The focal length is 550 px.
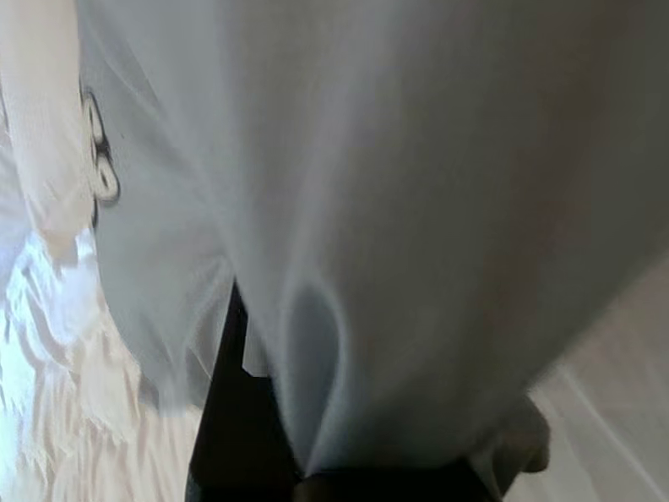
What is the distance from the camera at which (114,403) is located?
0.691 m

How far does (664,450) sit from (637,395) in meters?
0.023

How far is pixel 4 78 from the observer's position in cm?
65.2

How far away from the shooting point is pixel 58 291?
0.905 meters

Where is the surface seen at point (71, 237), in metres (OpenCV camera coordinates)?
(-0.370, -0.019, 0.732)

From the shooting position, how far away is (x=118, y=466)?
2.161 ft

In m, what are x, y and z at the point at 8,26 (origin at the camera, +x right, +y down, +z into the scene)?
(-0.414, -0.285, 0.642)

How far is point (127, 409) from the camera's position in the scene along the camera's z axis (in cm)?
66.3

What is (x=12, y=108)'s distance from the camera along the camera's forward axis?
25.73 inches

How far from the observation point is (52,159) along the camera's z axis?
0.657m

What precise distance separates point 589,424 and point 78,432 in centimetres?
72.9

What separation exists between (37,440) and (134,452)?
1.197 ft

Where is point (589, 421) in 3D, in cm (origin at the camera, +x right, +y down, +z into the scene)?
(10.7, 7.2, 24.7)

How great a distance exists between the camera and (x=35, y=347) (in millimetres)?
959

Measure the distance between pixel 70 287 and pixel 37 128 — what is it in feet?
1.034

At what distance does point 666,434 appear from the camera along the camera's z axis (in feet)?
0.770
